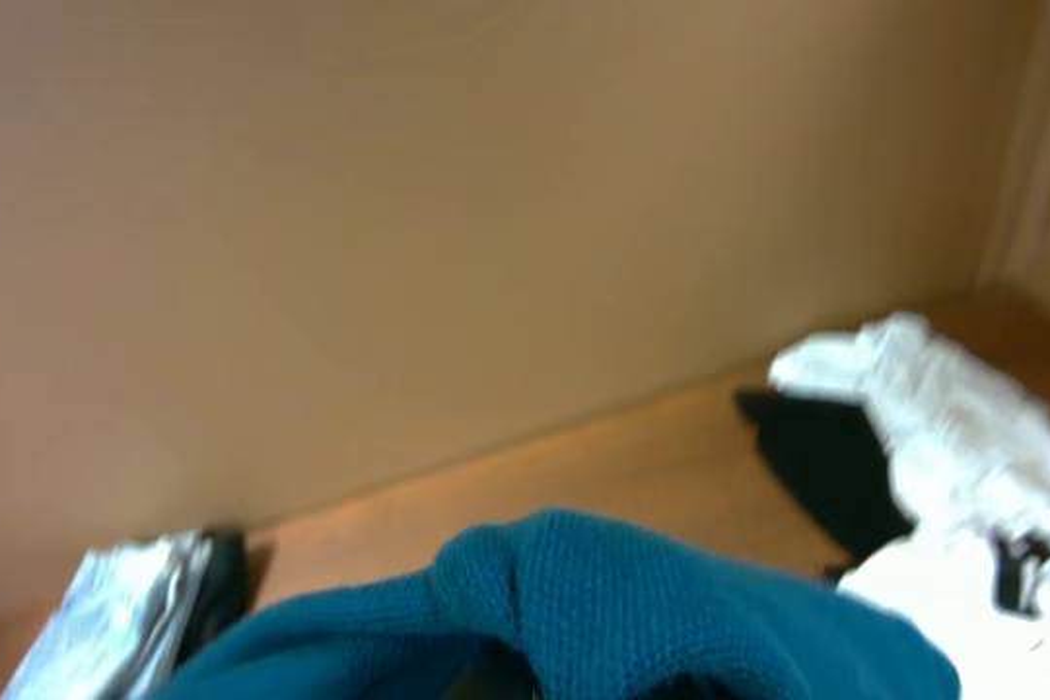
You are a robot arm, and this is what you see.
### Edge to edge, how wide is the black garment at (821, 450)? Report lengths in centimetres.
Approximately 11.1 centimetres.

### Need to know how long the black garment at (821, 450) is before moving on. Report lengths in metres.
I'd put the black garment at (821, 450) at 0.192 metres.

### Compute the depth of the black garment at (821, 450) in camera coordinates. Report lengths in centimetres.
69.5 centimetres or so.

